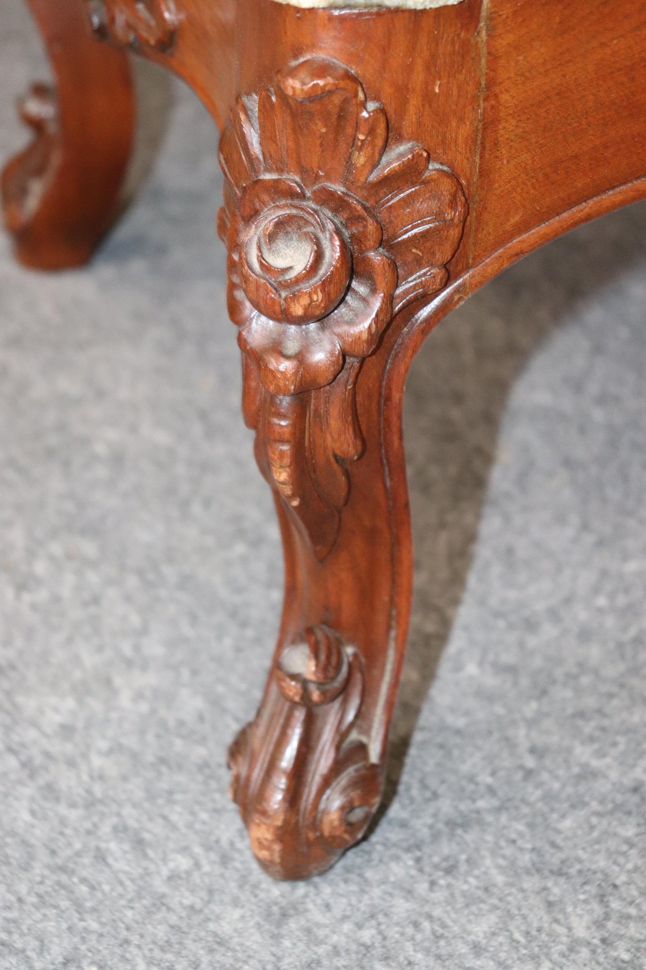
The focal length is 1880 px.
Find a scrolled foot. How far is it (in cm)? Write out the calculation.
Pixel: (306, 759)
Edge pixels: (294, 878), (320, 626)
Size in the image = √((320 - 294)² + (878 - 626)²) = 253 px
Real size ≈ 9.3 cm
Depth = focal length × real size / size in the image = 1880 × 9.3 / 253 = 69.1 cm
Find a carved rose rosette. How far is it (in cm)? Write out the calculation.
Pixel: (323, 267)
Edge pixels: (315, 554), (334, 61)
Size in the image = √((334 - 315)² + (554 - 61)²) = 493 px
Real size ≈ 15.5 cm
Depth = focal length × real size / size in the image = 1880 × 15.5 / 493 = 59.1 cm
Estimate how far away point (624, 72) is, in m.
0.607
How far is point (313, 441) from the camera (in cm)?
62.4
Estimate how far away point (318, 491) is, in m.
0.639
